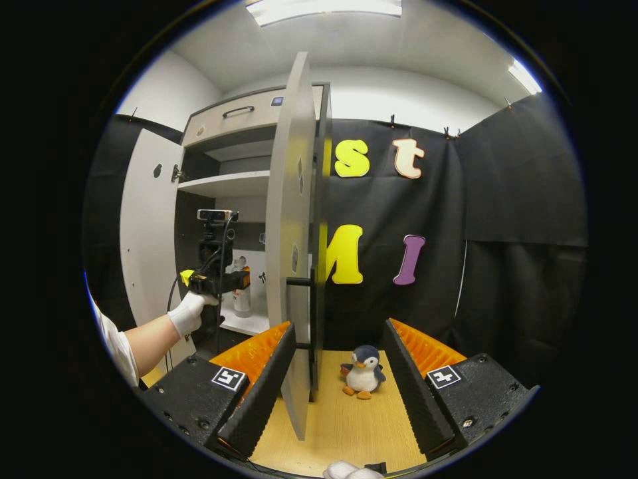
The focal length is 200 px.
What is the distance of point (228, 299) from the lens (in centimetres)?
72.4

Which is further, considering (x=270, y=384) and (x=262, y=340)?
(x=262, y=340)

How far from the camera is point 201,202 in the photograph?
26.42 inches

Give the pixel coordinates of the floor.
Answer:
(347, 426)

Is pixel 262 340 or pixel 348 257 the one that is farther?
pixel 348 257

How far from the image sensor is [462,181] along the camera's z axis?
0.878 m

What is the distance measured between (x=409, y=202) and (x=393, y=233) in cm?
20.5

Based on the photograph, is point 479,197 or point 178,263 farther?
point 479,197

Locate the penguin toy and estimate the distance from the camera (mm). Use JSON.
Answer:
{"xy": [363, 370], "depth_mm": 502}

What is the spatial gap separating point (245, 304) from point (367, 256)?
24.24 inches

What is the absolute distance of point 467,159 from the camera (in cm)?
79.8

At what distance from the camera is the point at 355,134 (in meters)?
0.924

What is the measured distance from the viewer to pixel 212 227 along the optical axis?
0.365m

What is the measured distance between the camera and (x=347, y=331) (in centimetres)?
98.0

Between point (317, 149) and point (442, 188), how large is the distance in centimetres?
83.9

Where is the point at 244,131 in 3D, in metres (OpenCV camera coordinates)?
(-0.220, -0.355, 0.456)

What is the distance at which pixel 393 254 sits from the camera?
0.946m

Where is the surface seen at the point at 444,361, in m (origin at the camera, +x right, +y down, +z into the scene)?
(0.067, 0.073, 0.070)

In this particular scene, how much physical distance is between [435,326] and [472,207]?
819 mm

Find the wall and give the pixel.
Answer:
[506,233]
